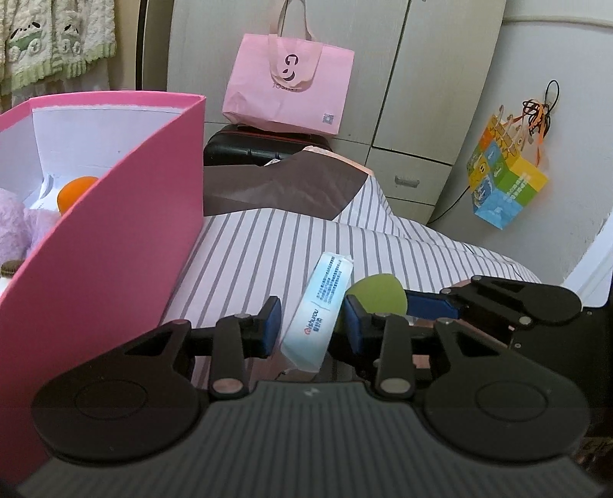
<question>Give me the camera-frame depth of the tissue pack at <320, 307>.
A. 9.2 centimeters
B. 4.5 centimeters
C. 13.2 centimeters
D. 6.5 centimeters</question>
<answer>C</answer>
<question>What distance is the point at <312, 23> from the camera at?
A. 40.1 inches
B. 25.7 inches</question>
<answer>B</answer>
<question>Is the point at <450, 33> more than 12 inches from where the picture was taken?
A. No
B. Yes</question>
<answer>B</answer>
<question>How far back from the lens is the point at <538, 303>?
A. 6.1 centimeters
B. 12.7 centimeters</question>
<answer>B</answer>
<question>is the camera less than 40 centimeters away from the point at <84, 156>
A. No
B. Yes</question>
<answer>B</answer>
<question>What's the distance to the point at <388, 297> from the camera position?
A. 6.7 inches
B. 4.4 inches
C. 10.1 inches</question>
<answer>A</answer>
